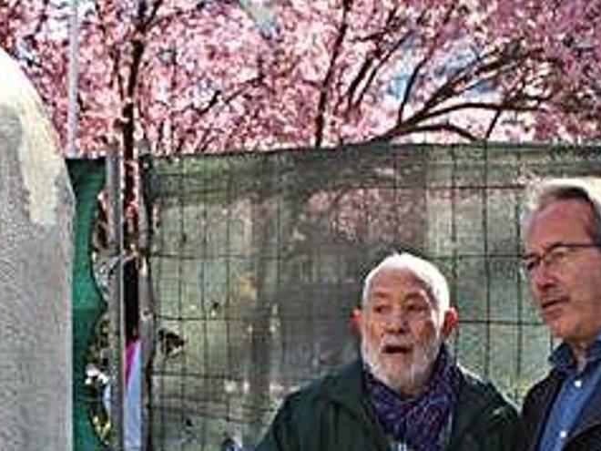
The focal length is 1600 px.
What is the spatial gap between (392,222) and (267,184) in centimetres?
50

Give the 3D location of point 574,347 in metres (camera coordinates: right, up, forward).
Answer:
(0.50, -0.22, 2.92)

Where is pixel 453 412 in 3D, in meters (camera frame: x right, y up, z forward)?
(0.31, -0.38, 3.22)

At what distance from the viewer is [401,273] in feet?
10.7

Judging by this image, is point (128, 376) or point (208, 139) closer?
point (128, 376)

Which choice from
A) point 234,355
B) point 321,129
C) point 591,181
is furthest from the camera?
point 321,129

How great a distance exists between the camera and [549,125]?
445 inches

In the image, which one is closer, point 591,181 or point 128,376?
point 591,181

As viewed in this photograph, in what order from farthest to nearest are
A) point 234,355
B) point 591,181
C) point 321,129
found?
1. point 321,129
2. point 234,355
3. point 591,181

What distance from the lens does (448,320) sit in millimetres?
3343

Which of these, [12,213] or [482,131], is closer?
[12,213]

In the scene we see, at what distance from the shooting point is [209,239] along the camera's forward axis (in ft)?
17.7

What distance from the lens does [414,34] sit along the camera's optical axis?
38.7 ft

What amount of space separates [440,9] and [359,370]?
8512 mm

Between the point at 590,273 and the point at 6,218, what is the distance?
1.28 metres

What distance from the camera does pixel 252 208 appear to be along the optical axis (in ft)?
17.3

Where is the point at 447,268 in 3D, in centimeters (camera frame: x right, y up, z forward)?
(44, -13, 480)

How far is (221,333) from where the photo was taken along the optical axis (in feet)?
17.5

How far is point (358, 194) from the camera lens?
4999 mm

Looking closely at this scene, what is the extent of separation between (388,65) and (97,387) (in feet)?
19.7

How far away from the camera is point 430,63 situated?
11836 mm

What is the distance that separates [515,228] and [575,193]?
6.18 feet

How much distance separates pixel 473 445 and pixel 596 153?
67.8 inches
